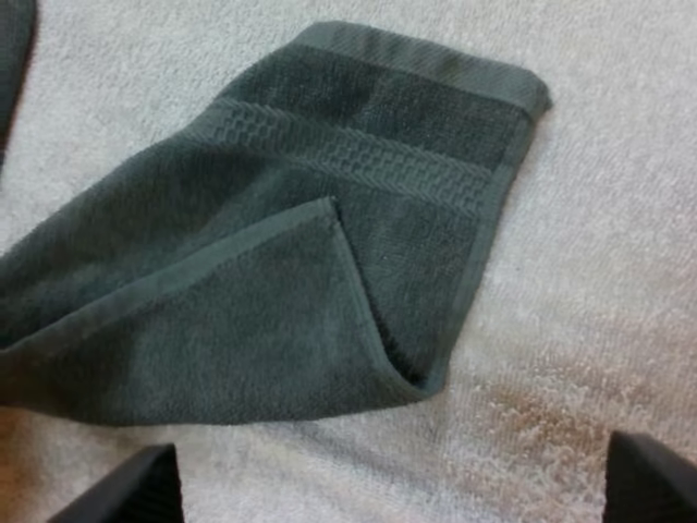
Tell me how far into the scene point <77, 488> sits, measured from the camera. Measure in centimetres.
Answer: 34.2 centimetres
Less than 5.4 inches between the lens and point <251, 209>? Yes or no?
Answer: No
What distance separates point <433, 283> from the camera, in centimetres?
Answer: 29.3 centimetres
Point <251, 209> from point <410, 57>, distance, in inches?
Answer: 4.2 inches
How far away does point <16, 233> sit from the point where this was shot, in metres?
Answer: 0.381 metres
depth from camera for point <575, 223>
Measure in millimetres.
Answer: 283 millimetres
